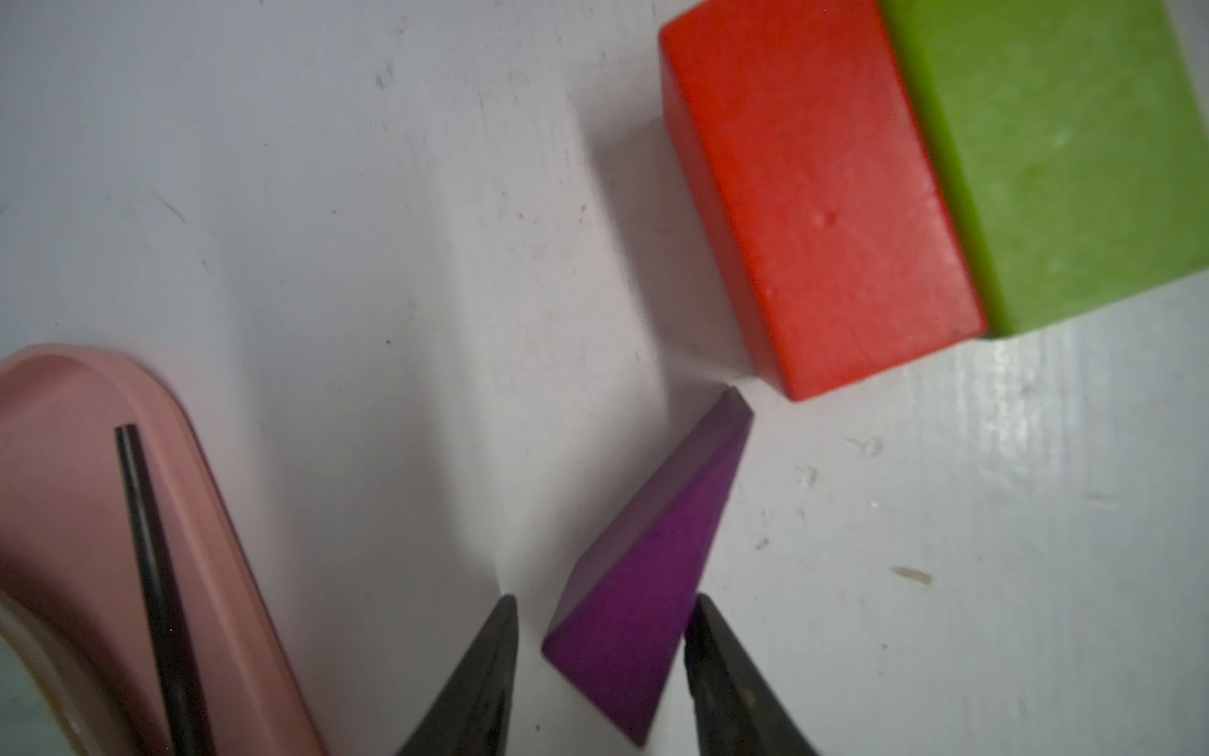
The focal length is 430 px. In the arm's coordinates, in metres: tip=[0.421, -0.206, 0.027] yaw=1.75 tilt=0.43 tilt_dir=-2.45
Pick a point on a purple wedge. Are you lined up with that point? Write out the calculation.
Purple wedge: pixel (640, 589)
Where the gripper would land: (602, 609)
Gap right in the image ≈ 0.011 m
Gap up in the image ≈ 0.015 m
Image right, in the arm's axes = (cos(yaw), sin(yaw)) = (cos(1.75), sin(1.75)) = (-0.178, 0.984)
Image up, in the arm's axes = (-sin(yaw), cos(yaw)) = (-0.984, -0.178)
Move = gap right × image right + gap up × image up = 0.011 × (-0.178, 0.984) + 0.015 × (-0.984, -0.178) = (-0.017, 0.008) m
New position = tip + move = (0.421, -0.206) + (-0.017, 0.008) = (0.404, -0.198) m
Distance to move = √((-0.017)² + 0.008²) = 0.019 m
Lined up (within 0.02 m)? 0.019 < 0.02, so yes
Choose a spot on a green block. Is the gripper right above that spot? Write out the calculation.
Green block: pixel (1059, 164)
Where the gripper would land: (602, 609)
Gap right in the image ≈ 0.068 m
Gap up in the image ≈ 0.079 m
Image right, in the arm's axes = (cos(yaw), sin(yaw)) = (cos(1.75), sin(1.75)) = (-0.178, 0.984)
Image up, in the arm's axes = (-sin(yaw), cos(yaw)) = (-0.984, -0.178)
Move = gap right × image right + gap up × image up = 0.068 × (-0.178, 0.984) + 0.079 × (-0.984, -0.178) = (-0.090, 0.053) m
New position = tip + move = (0.421, -0.206) + (-0.090, 0.053) = (0.331, -0.153) m
Distance to move = √((-0.090)² + 0.053²) = 0.104 m
Lined up (within 0.02 m)? 0.104 ≥ 0.02, so no
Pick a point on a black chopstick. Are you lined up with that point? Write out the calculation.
Black chopstick: pixel (151, 589)
Where the gripper would land: (602, 609)
Gap right in the image ≈ -0.138 m
Gap up in the image ≈ -0.014 m (as if seen from straight overhead; perspective puts the point's pixel above the landing spot)
Image right, in the arm's axes = (cos(yaw), sin(yaw)) = (cos(1.75), sin(1.75)) = (-0.178, 0.984)
Image up, in the arm's axes = (-sin(yaw), cos(yaw)) = (-0.984, -0.178)
Move = gap right × image right + gap up × image up = -0.138 × (-0.178, 0.984) + (-0.014) × (-0.984, -0.178) = (0.038, -0.133) m
New position = tip + move = (0.421, -0.206) + (0.038, -0.133) = (0.459, -0.339) m
Distance to move = √(0.038² + (-0.133)²) = 0.138 m
Lined up (within 0.02 m)? 0.138 ≥ 0.02, so no
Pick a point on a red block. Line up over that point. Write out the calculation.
Red block: pixel (818, 197)
Where the gripper would land: (602, 609)
Gap right in the image ≈ 0.037 m
Gap up in the image ≈ 0.077 m
Image right, in the arm's axes = (cos(yaw), sin(yaw)) = (cos(1.75), sin(1.75)) = (-0.178, 0.984)
Image up, in the arm's axes = (-sin(yaw), cos(yaw)) = (-0.984, -0.178)
Move = gap right × image right + gap up × image up = 0.037 × (-0.178, 0.984) + 0.077 × (-0.984, -0.178) = (-0.082, 0.023) m
New position = tip + move = (0.421, -0.206) + (-0.082, 0.023) = (0.339, -0.183) m
Distance to move = √((-0.082)² + 0.023²) = 0.085 m
Already lined up (within 0.02 m)? 0.085 ≥ 0.02, so no
